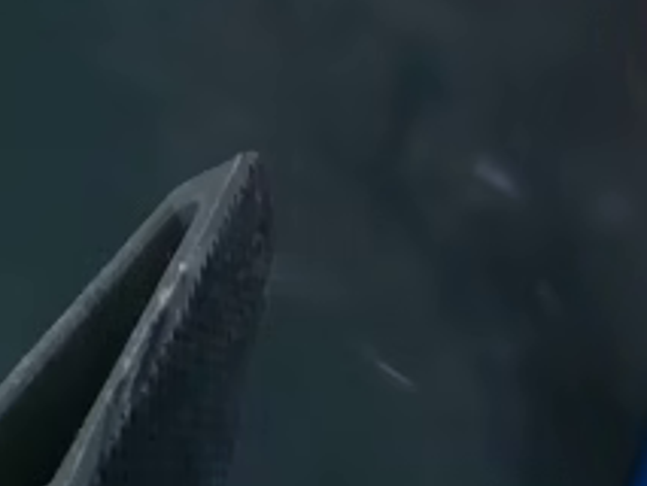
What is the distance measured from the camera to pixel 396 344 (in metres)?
0.226

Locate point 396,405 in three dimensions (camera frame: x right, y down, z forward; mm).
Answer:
(17, 37, 229)

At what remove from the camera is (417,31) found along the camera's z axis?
0.212m

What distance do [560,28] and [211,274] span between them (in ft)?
0.420

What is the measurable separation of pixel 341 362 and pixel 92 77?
8.2cm

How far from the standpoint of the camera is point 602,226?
0.702 ft

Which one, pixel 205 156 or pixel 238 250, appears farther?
pixel 205 156

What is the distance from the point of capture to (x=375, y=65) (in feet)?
0.705

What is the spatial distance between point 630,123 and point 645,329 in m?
0.048

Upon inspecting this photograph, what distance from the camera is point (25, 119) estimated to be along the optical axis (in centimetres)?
22.8

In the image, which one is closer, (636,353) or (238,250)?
(238,250)

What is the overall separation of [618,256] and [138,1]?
118 millimetres

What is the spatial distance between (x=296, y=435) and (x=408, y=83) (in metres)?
0.084

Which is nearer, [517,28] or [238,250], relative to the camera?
[238,250]

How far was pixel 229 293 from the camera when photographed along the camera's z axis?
4.44 inches

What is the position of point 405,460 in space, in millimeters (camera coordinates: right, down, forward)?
(20, 50, 231)

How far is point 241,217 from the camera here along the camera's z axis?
115 mm

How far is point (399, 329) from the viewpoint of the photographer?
225 mm

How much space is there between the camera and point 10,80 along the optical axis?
227 millimetres

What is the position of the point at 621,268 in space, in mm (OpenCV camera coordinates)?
(67, 6, 215)

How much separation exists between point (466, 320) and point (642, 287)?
0.041m
